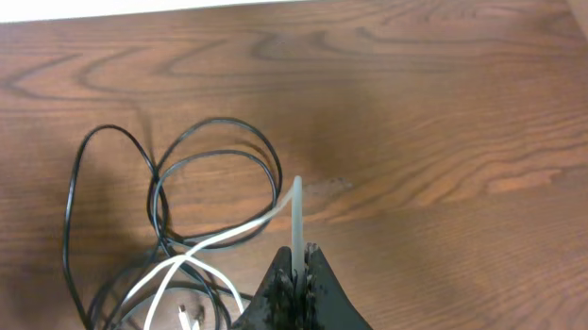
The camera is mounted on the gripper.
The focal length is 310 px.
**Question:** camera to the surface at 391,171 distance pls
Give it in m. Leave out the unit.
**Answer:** 0.41

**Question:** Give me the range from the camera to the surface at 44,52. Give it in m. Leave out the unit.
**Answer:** 0.42

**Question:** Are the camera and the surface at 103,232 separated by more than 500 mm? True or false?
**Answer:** False.

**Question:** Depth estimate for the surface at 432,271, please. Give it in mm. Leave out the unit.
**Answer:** 376

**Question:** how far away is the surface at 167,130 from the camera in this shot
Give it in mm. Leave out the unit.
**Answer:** 400

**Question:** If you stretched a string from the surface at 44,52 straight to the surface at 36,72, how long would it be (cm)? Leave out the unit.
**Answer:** 3

